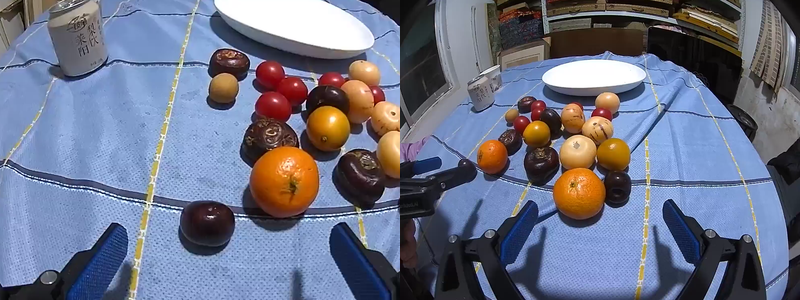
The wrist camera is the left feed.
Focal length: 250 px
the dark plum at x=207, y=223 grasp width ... 3.3 cm.
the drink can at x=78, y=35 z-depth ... 20.9 cm.
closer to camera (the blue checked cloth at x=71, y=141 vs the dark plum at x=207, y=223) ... The dark plum.
